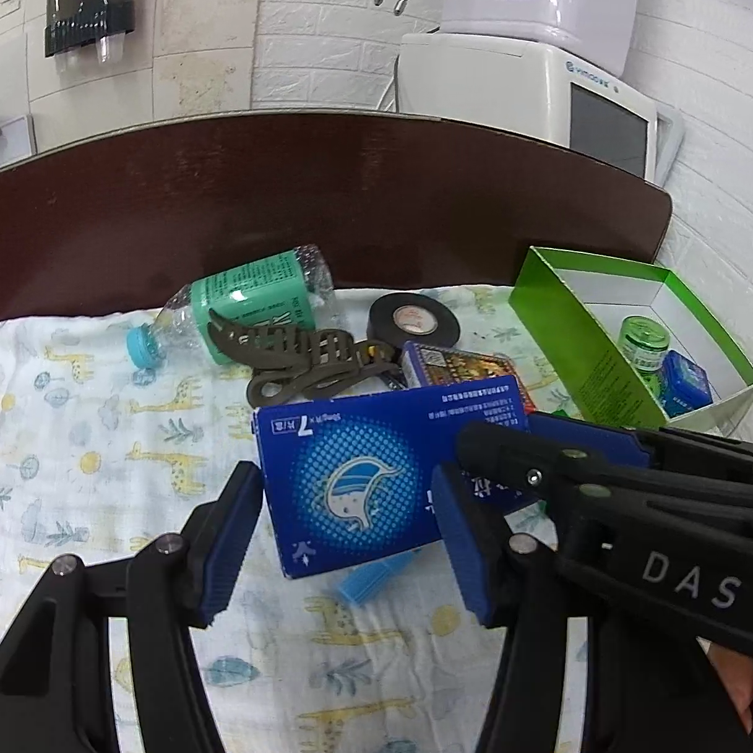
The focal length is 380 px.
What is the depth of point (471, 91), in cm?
36.2
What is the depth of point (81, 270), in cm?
22.7
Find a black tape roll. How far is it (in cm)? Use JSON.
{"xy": [398, 316], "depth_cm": 29.6}
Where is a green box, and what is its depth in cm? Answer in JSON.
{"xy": [573, 299], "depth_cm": 26.6}
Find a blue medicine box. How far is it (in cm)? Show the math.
Pixel: (346, 464)
Edges: (384, 392), (412, 547)
Span in the image = sqrt((412 - 384)**2 + (547 - 392)**2) = 158 px
Actual span ~ 5.0 cm
Depth = focal length * actual span / span in the image = 380 * 5.0 / 158 = 12.0 cm
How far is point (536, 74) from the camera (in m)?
0.256
